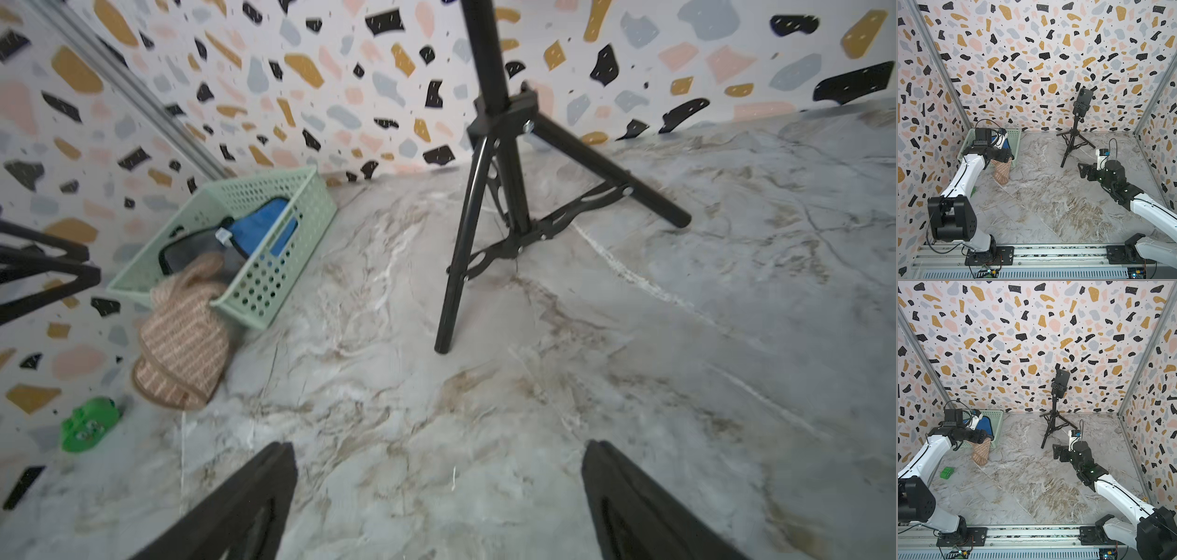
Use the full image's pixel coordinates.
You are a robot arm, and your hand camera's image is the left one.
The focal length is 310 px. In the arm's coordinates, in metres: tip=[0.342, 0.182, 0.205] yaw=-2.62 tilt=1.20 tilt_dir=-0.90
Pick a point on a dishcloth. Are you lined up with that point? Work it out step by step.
Dishcloth: at (182, 340)
Going straight down, the gripper lands at: (533, 520)
Gap right in the picture ≈ -0.391 m
Gap up in the picture ≈ 0.175 m
Picture right, in the arm's axes = (cos(yaw), sin(yaw)) = (cos(-2.62), sin(-2.62)) = (-0.867, -0.498)
Picture up, in the arm's axes = (-sin(yaw), cos(yaw)) = (0.498, -0.867)
Move = gap right × picture right + gap up × picture up = -0.391 × (-0.867, -0.498) + 0.175 × (0.498, -0.867) = (0.426, 0.043) m
New position = tip + move = (0.342, 0.182) + (0.426, 0.043) = (0.768, 0.225) m
Length of the move = √(0.426² + 0.043²) = 0.428 m
Lined up (within 0.02 m)? 0.428 ≥ 0.02, so no
